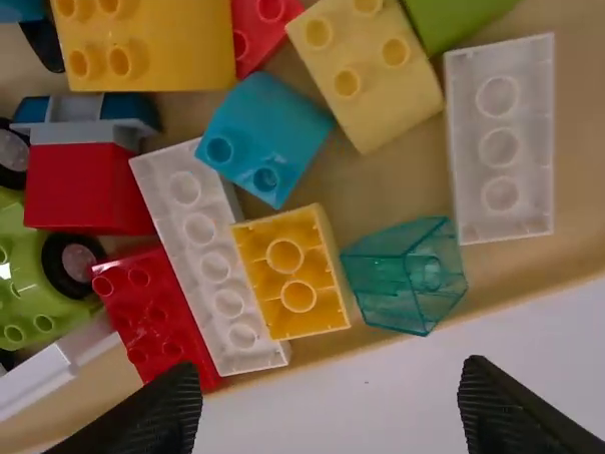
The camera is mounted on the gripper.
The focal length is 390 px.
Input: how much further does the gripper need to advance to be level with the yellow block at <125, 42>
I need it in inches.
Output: 2.3in.
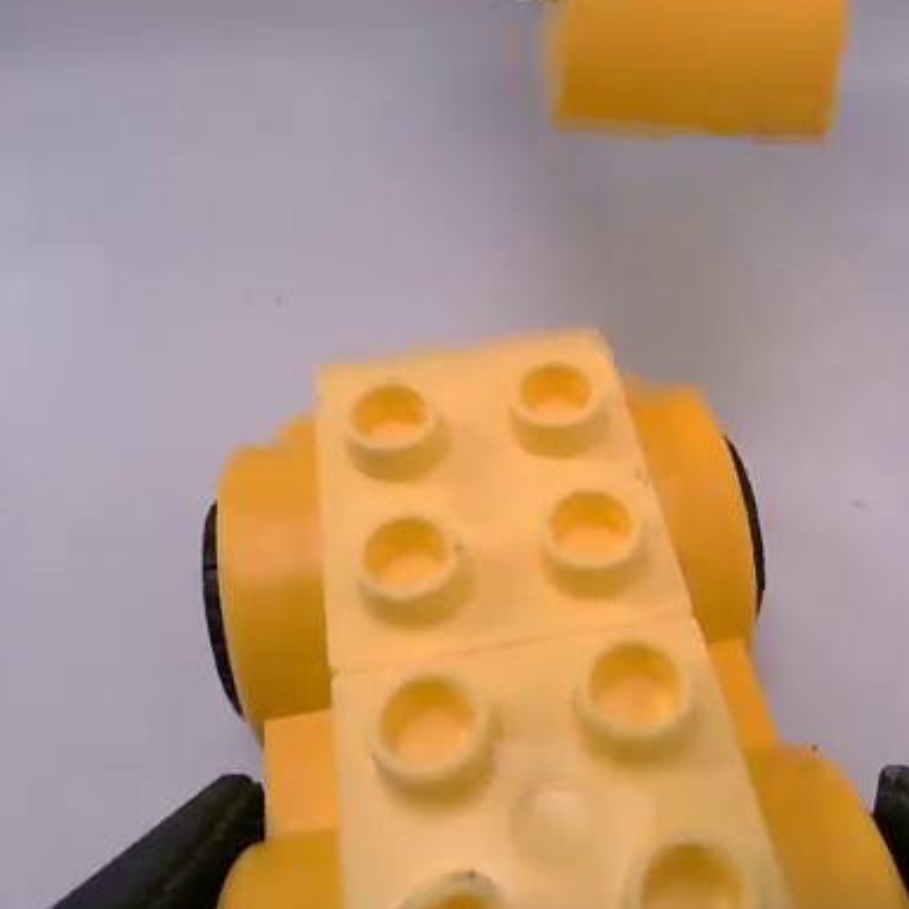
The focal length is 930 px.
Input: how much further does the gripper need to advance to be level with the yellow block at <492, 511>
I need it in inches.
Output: 0.4in.
